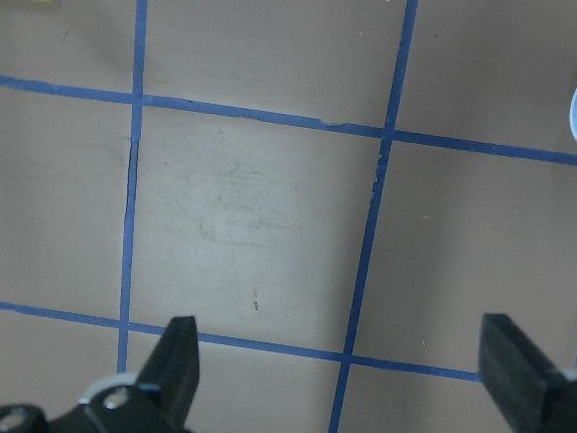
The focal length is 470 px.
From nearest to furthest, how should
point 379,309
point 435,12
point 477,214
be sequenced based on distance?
point 435,12 < point 477,214 < point 379,309

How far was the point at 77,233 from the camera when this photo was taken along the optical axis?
1.605 feet

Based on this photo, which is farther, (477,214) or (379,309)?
(379,309)

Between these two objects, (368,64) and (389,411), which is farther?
(389,411)

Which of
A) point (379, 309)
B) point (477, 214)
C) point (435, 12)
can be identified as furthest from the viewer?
point (379, 309)

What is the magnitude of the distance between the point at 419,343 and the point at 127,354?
313mm

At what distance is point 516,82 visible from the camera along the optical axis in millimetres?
422

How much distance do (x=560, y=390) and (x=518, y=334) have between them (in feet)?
0.077

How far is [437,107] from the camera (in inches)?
17.05

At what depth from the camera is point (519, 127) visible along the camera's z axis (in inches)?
16.99

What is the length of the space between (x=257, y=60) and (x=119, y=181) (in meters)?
0.181

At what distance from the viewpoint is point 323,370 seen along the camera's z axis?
50.6cm

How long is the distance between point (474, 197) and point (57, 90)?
1.358 ft

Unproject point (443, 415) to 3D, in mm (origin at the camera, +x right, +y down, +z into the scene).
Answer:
(169, 216, 509)

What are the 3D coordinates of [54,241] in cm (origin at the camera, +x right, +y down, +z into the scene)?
(-24.0, 2.5, 49.3)

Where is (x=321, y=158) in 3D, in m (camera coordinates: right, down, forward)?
(0.032, -0.056, 0.453)

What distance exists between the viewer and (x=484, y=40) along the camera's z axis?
16.39 inches

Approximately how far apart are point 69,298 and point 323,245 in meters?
0.275

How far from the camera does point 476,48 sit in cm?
41.8

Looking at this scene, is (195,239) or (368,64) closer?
(368,64)

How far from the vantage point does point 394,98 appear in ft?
1.424

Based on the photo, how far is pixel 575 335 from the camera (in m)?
0.476

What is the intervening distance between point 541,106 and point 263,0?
0.894 ft
